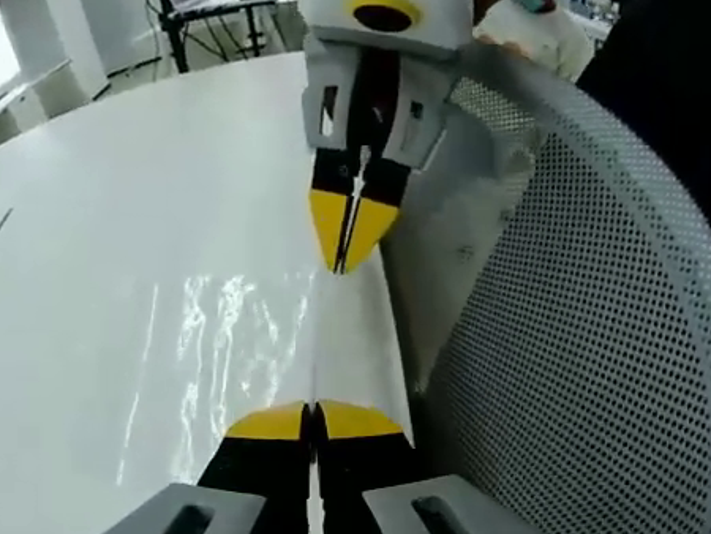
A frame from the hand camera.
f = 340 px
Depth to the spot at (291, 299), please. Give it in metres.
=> The camera is 0.246 m from the spot at (291, 299).
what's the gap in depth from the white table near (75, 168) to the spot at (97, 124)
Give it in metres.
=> Approximately 0.112 m.
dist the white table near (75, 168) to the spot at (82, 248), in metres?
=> approx 0.245 m
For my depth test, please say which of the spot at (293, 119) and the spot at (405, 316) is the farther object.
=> the spot at (293, 119)
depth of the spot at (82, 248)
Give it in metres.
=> 0.277 m or so.
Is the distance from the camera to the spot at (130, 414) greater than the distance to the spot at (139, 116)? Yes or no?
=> no
